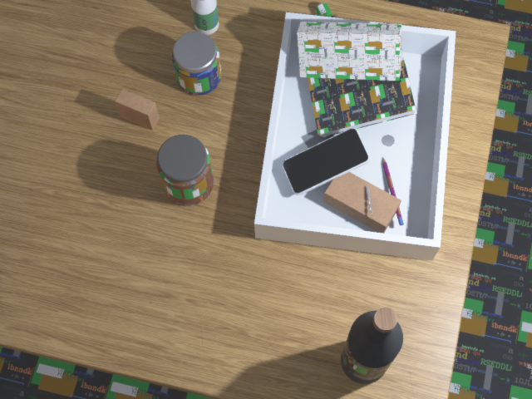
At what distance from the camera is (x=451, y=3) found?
2.568 m

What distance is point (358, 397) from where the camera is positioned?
1405 mm

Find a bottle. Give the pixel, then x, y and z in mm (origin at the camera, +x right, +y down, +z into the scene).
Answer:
(371, 346), at (145, 201, 1211)

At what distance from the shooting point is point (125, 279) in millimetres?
1477

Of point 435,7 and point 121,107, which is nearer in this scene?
point 121,107

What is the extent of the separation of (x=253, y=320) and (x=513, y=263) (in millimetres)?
1071

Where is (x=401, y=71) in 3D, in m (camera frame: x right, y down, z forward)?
(0.235, -0.221, 1.529)

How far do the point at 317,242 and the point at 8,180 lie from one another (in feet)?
1.803

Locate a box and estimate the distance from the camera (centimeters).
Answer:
(350, 51), 148.5 centimeters

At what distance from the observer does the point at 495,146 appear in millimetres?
2408

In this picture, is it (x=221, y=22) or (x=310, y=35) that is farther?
(x=221, y=22)

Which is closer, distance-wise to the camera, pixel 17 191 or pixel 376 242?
pixel 376 242

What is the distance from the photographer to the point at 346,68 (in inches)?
59.41

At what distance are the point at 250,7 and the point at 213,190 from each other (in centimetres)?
37.4

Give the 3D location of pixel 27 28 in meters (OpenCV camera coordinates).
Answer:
(-0.446, -0.319, 1.648)

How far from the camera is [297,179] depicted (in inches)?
59.06

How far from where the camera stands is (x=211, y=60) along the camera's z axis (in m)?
1.511

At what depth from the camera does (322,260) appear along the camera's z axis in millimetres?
1485

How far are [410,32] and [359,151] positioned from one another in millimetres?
245
